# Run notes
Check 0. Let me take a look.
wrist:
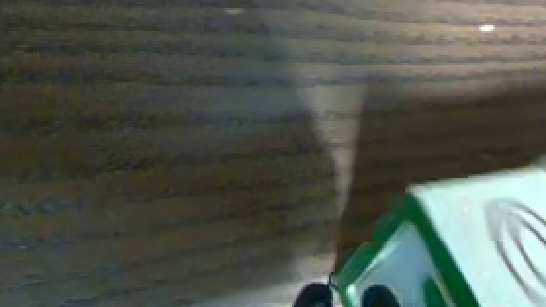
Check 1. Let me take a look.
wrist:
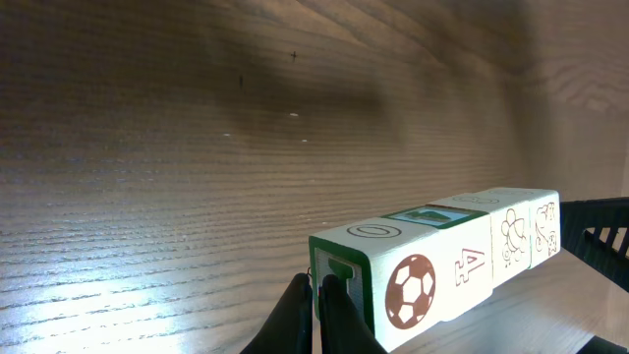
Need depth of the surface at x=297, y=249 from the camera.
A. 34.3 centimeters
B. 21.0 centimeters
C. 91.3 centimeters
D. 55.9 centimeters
B

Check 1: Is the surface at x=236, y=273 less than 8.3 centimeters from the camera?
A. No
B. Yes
A

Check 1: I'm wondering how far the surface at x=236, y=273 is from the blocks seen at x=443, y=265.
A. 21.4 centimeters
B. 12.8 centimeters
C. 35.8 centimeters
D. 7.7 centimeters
B

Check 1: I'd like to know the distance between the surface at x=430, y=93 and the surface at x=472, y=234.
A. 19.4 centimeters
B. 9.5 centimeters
A

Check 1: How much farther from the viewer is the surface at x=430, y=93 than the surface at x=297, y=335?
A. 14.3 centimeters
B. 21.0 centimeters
B

